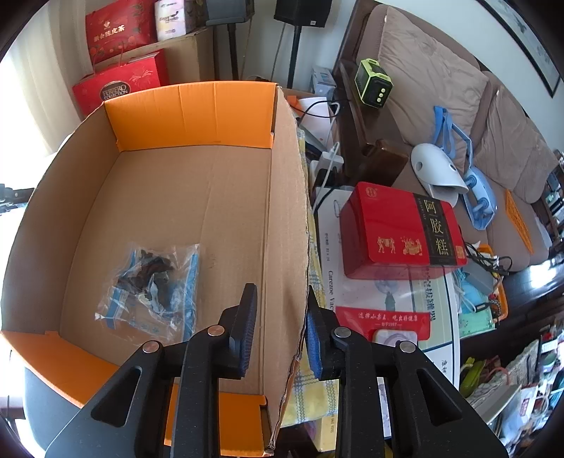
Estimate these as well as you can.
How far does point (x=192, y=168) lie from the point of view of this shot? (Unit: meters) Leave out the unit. 0.241
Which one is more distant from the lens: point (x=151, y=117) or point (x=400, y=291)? point (x=400, y=291)
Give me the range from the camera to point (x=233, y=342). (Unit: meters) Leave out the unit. 0.075
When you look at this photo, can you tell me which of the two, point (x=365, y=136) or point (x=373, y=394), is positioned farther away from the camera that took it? point (x=365, y=136)
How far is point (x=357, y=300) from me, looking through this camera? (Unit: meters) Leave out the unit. 0.274
